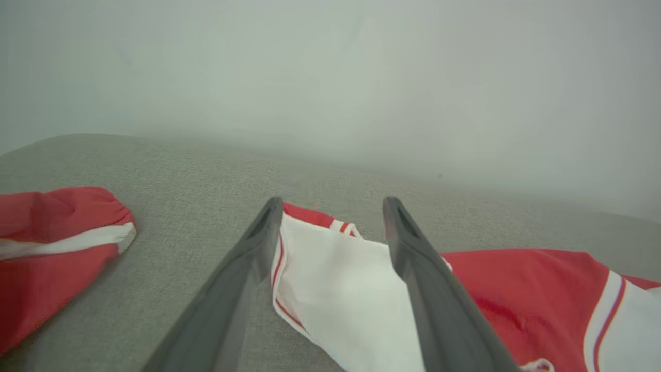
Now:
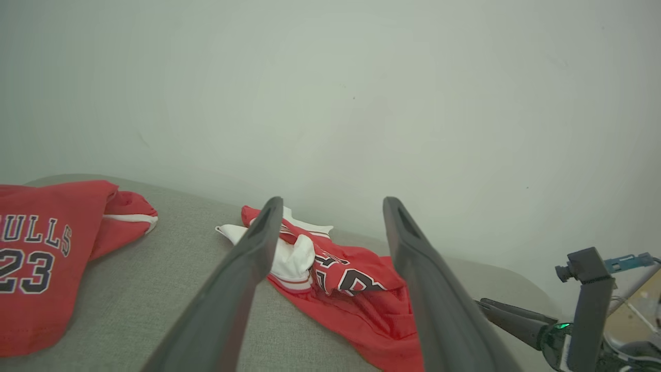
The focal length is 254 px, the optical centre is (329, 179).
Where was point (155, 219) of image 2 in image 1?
[126, 230]
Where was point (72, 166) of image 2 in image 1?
[71, 118]
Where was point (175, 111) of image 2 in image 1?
[154, 16]
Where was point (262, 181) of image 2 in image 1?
[306, 110]
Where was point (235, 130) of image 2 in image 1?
[250, 34]
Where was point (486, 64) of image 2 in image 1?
out of view
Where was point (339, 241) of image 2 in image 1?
[437, 210]
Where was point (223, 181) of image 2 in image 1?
[253, 117]
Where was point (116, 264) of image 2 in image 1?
[70, 331]
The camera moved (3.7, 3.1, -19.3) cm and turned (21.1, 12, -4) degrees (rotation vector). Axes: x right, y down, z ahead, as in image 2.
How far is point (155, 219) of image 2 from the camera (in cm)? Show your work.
Match in image 1: (126, 230)
Lens distortion: small
Without the rotation = (126, 230) rotated by (-21.1, -12, 4) degrees = (-42, 346)
Disparity in x = -42 − 155 = -197 px
Pixels from centre = -42 − 329 = -371 px
Depth = (focal length × move right − pixels from centre × move ahead) ÷ disparity = (254 × 3.7 − (-371) × (-19.3)) ÷ (-197) = (939.8 − 7160.3) ÷ (-197) = -6220.5 ÷ (-197) = 31.6 cm
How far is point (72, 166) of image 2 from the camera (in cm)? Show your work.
Match in image 1: (71, 118)
Lens distortion: too large to triangulate
Depth by eye ≈ 52.2 cm
